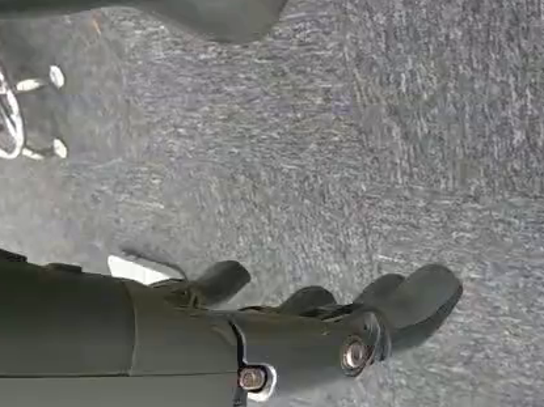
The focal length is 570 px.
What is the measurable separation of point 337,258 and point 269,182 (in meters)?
0.165

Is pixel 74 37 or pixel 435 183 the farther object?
pixel 74 37

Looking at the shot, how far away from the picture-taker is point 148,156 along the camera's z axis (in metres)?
1.124

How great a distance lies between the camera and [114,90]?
3.636 ft

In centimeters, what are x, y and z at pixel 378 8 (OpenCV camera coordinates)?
(12.6, -23.0, 67.0)

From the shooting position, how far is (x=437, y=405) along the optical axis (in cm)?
90.1

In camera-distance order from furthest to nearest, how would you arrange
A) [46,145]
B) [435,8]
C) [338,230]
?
[46,145] → [338,230] → [435,8]

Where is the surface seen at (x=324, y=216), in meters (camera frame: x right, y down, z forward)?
(0.083, 0.021, 0.881)

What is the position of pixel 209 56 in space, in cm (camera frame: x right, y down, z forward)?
(-9.6, -22.7, 89.3)

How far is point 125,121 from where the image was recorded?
112.3 centimetres

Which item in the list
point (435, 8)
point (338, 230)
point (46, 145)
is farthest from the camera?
point (46, 145)

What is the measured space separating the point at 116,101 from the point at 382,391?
2.419ft

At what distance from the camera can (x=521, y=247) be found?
683 millimetres

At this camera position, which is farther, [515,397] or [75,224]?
[75,224]

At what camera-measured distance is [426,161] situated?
717 mm

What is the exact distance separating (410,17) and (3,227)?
158.9cm

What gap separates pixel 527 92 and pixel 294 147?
35.6 cm

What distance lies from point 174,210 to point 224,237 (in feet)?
0.447

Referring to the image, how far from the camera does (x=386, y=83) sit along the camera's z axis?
70.7cm

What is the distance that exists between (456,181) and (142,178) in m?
0.684

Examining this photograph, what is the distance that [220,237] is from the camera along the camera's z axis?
1.079 metres

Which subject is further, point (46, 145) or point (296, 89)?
point (46, 145)

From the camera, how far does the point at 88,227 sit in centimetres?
143.4
